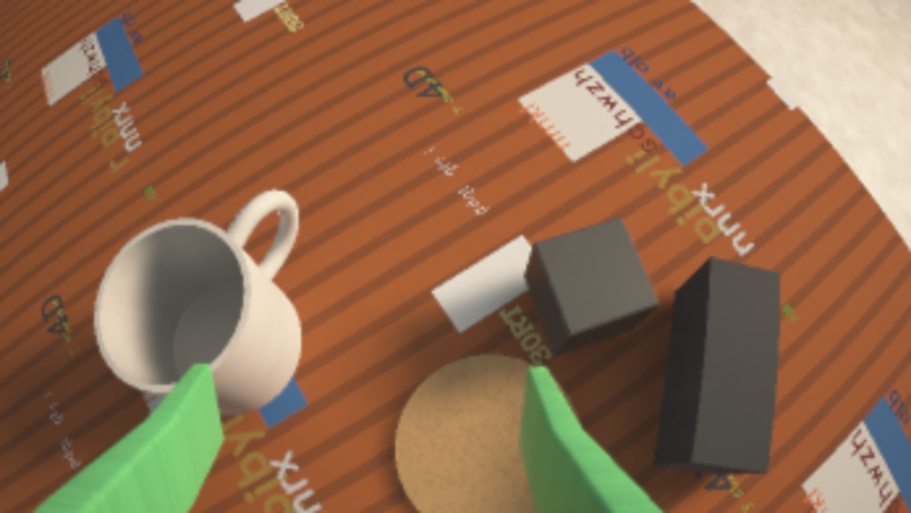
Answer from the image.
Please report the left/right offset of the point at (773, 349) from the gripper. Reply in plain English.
Maybe 0.174 m right.

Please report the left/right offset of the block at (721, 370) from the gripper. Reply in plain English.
Maybe 0.145 m right.

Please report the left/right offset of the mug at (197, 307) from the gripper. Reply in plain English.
Maybe 0.110 m left.

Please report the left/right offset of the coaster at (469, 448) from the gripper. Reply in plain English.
Maybe 0.039 m right.

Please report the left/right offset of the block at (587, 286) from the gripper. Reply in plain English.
Maybe 0.088 m right.

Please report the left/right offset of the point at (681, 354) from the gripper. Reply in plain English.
Maybe 0.142 m right.

